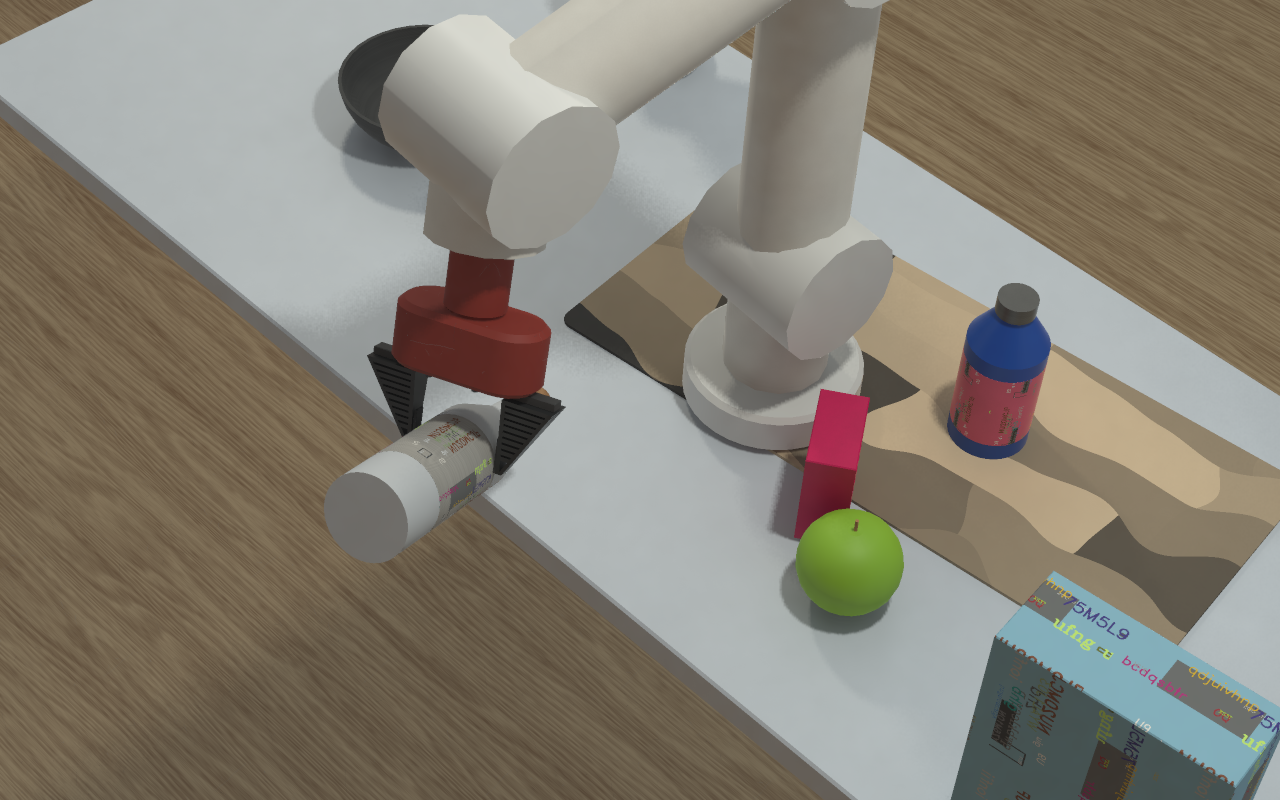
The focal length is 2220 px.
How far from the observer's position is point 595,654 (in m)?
2.528

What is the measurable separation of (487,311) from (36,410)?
148.5 cm

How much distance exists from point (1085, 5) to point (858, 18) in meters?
2.128

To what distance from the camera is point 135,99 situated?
1899 mm

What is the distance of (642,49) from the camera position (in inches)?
52.85

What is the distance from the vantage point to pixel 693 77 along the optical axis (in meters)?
1.956

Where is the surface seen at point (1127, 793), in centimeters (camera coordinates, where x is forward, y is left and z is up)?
(127.1, -27.9, -22.5)

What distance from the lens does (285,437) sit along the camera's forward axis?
2733mm

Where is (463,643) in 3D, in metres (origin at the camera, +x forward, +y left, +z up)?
(2.530, 0.201, -0.277)

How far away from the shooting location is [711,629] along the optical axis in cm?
153.8

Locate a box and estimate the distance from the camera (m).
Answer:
[831,456], 1.537 m

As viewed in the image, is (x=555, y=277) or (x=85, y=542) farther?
(x=85, y=542)

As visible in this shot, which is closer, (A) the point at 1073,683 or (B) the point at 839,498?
(A) the point at 1073,683

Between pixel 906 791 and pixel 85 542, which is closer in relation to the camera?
pixel 906 791

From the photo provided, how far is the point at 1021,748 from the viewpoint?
131.3 cm

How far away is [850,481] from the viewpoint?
153.9 centimetres

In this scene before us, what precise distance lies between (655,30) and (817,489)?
14.69 inches

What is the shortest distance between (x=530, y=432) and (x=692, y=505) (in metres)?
0.221
